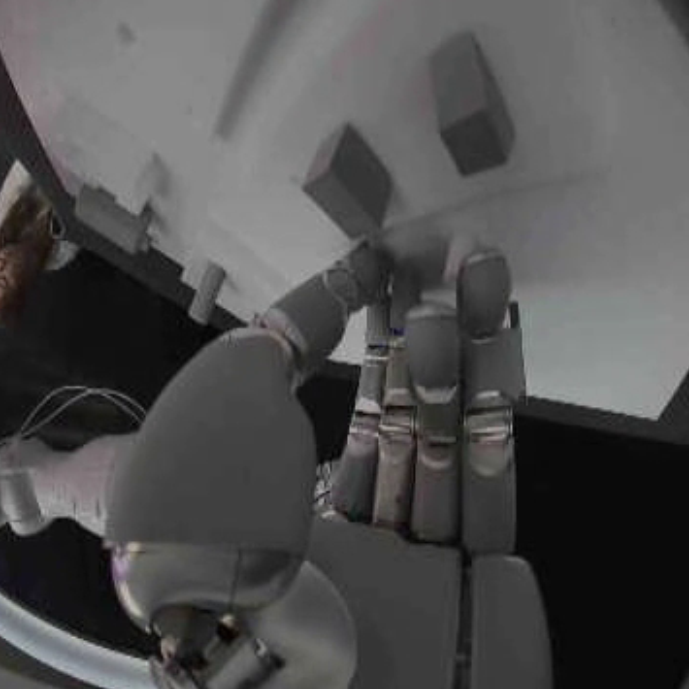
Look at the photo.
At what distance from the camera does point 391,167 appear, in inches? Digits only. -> 2.8
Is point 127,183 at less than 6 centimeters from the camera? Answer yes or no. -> No
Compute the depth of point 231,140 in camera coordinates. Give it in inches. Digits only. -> 3.4
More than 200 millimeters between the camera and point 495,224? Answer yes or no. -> No
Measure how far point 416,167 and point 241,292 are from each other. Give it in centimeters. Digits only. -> 18.5
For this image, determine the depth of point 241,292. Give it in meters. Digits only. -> 0.216
